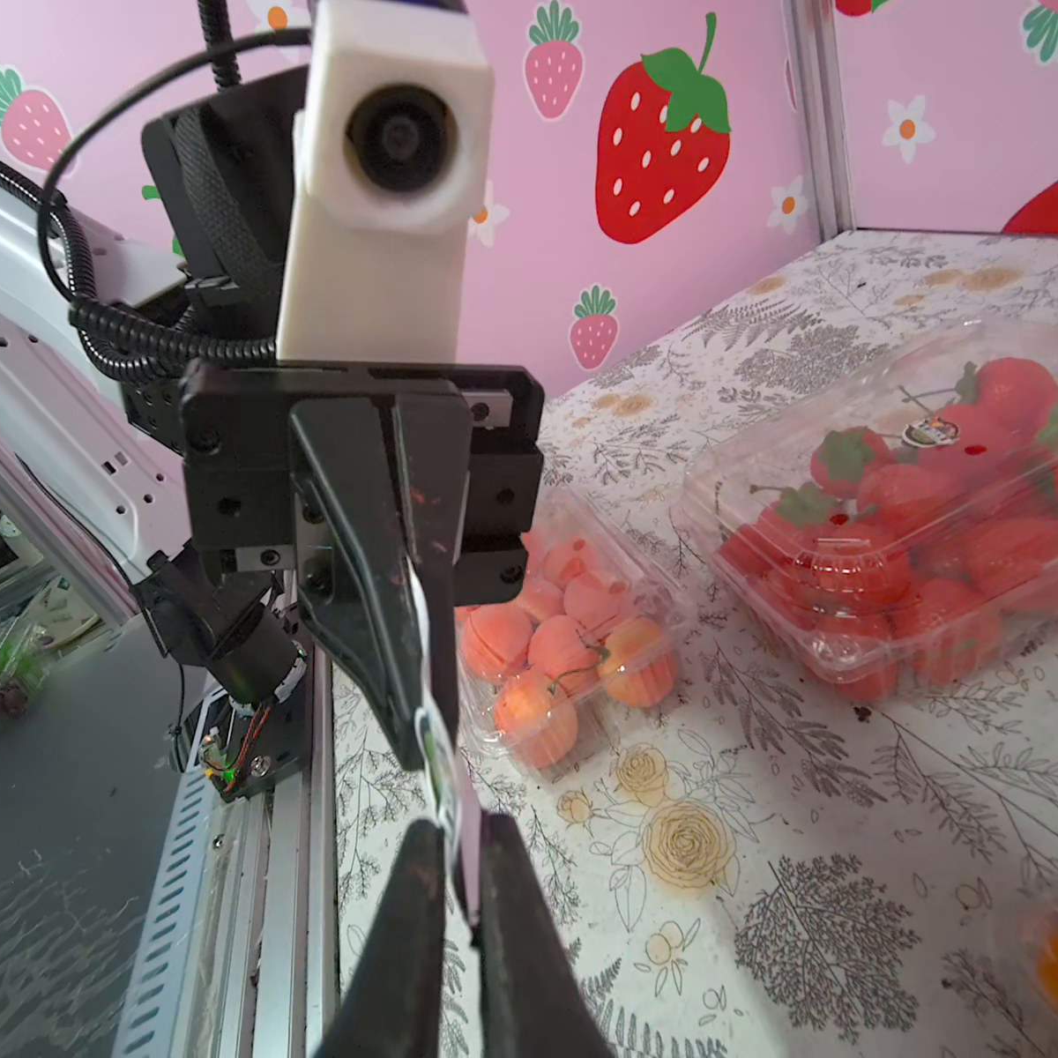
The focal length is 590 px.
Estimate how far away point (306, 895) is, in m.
0.352
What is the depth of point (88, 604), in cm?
75.6
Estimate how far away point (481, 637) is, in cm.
37.0
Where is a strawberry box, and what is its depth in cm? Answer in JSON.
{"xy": [998, 479], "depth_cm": 26.9}
